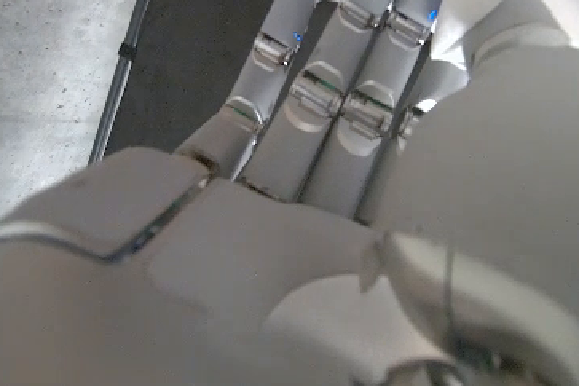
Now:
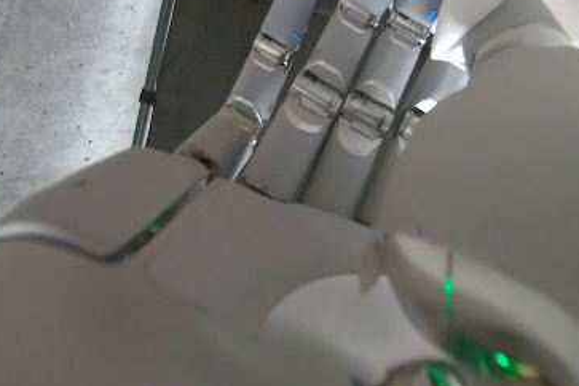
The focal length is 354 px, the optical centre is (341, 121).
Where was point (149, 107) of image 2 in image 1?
[127, 61]
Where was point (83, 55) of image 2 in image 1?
[64, 0]
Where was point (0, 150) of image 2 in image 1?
out of view
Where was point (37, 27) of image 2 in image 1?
out of view
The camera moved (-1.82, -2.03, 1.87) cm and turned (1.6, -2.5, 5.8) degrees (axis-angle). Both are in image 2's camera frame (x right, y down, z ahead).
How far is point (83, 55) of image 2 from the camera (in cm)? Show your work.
In image 1: (64, 0)
Lens distortion: small, but non-square pixels can throw off triangulation
Estimated depth: about 62.1 cm
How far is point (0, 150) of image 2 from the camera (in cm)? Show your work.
In image 1: out of view, so can't triangulate
Estimated depth: about 55.5 cm
